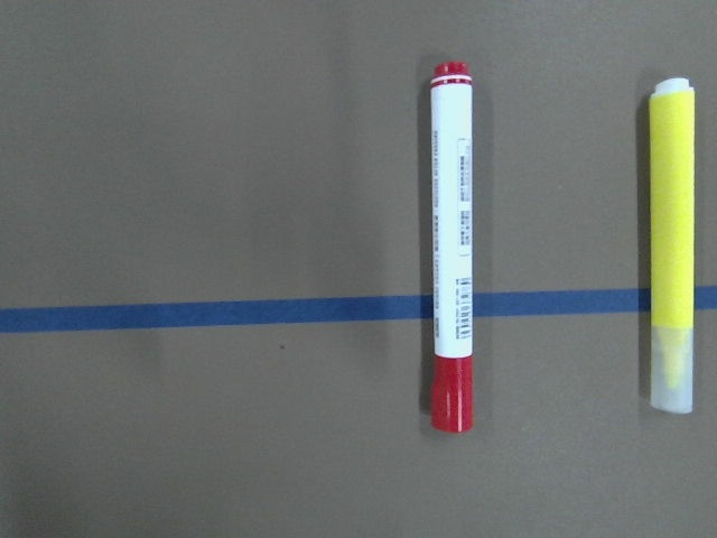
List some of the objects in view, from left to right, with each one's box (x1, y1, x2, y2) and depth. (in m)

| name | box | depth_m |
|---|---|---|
| red and white marker | [430, 62, 473, 433] | 0.210 |
| yellow highlighter | [650, 78, 695, 414] | 0.202 |

